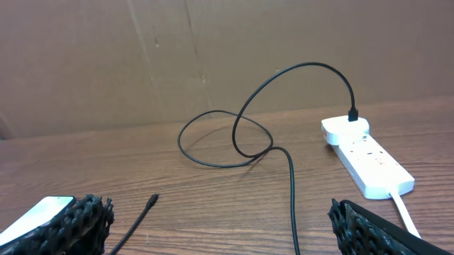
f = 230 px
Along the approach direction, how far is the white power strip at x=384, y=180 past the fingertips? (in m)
0.175
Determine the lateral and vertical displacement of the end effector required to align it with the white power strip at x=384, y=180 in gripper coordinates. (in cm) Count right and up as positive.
(20.9, -11.9)
